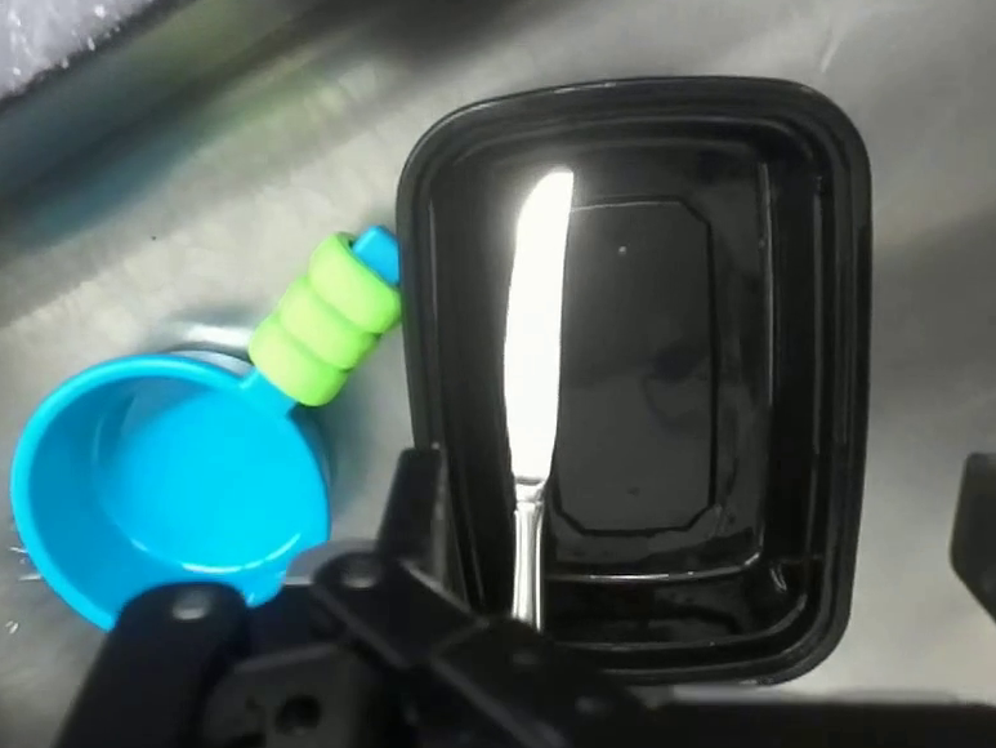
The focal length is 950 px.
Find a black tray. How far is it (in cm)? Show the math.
Pixel: (719, 237)
Edges: (410, 382), (866, 377)
Apparent size = √((866 - 410)² + (382 - 377)²) = 456 px
True size ≈ 15.8 cm
Depth = focal length × true size / apparent size = 950 × 15.8 / 456 = 32.9 cm
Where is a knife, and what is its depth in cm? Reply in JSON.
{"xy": [541, 221], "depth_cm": 33.2}
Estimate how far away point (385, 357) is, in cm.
38.2
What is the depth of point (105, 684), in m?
0.094
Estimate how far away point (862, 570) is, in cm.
39.2
